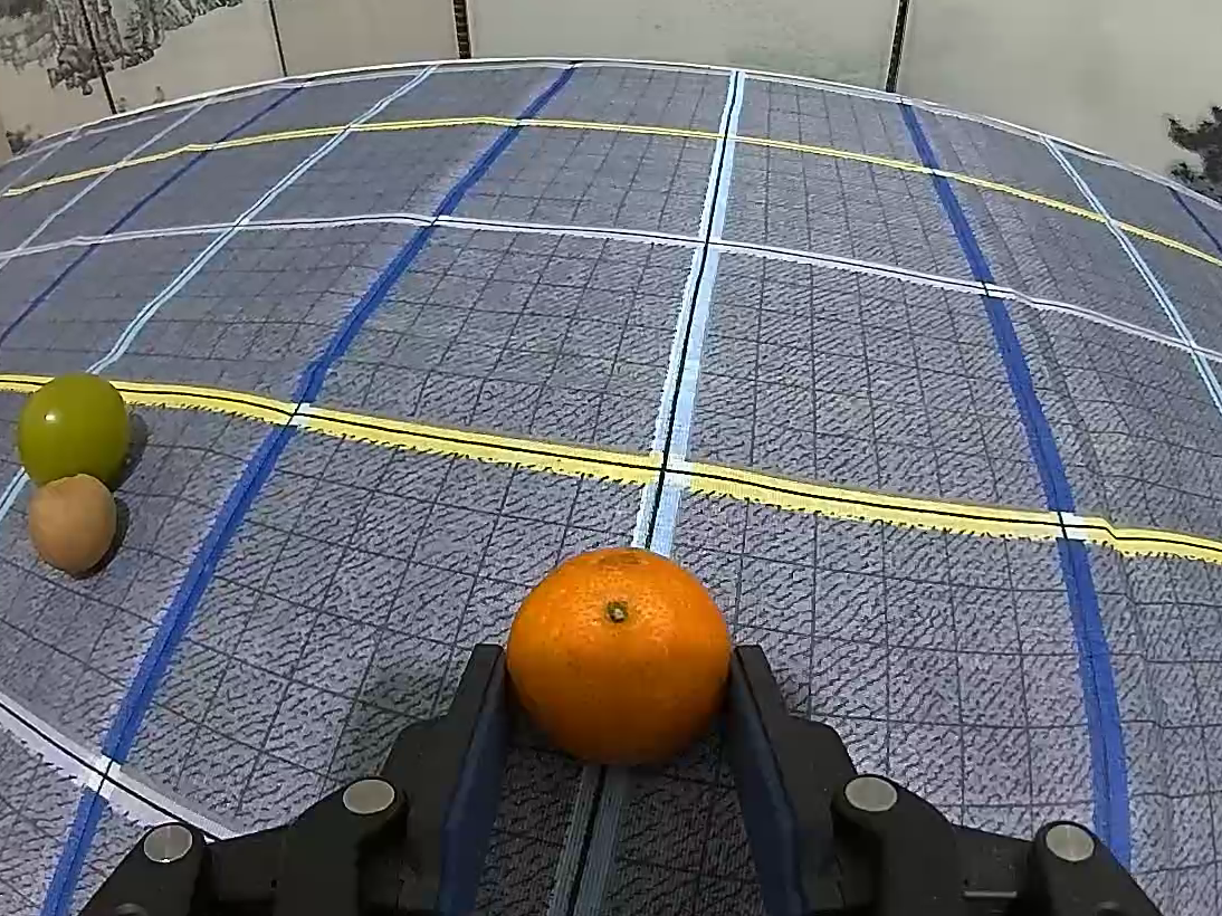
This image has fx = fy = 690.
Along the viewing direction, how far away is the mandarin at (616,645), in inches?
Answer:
around 4.1 inches
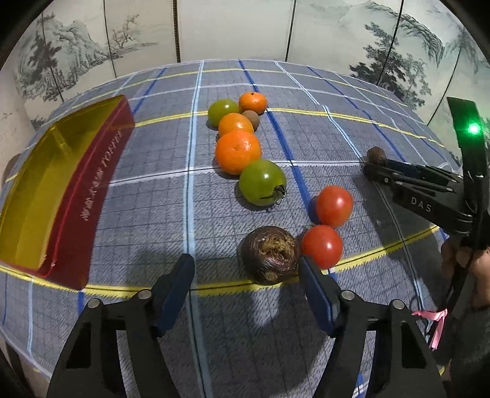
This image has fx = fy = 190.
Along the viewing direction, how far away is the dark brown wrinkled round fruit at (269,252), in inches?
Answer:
around 4.4 inches
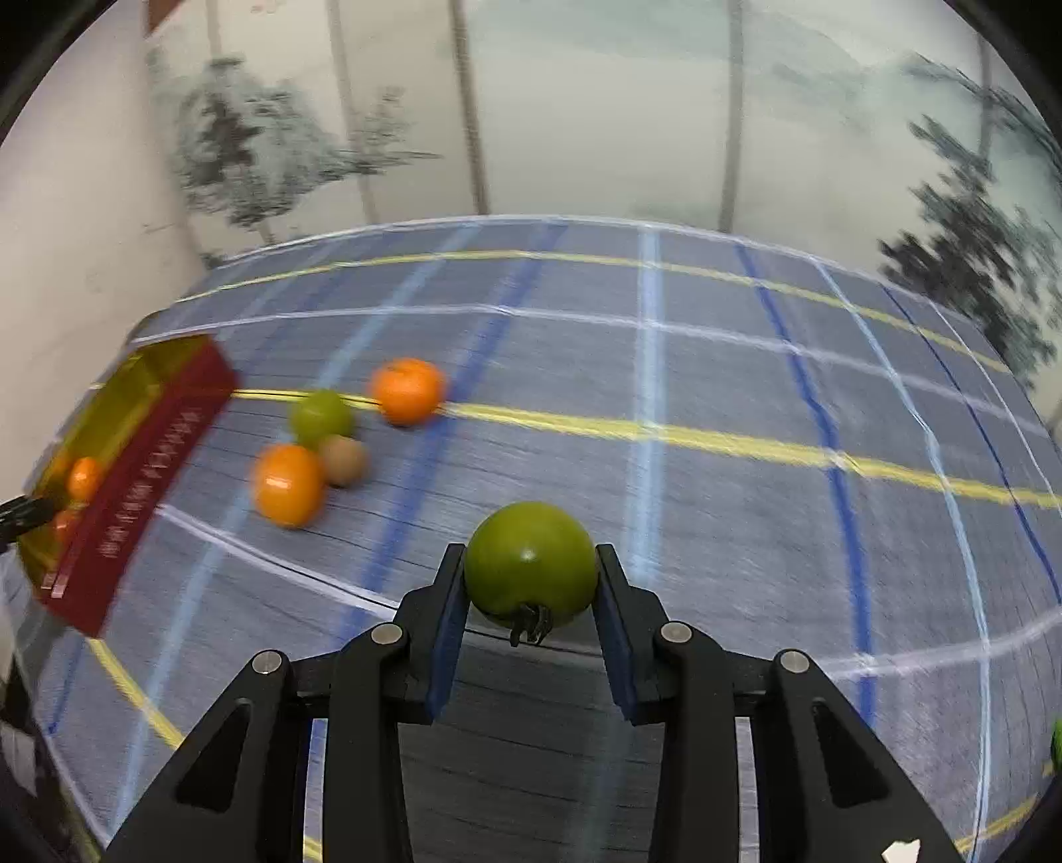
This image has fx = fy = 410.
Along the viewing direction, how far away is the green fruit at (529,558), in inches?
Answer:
around 3.8 inches
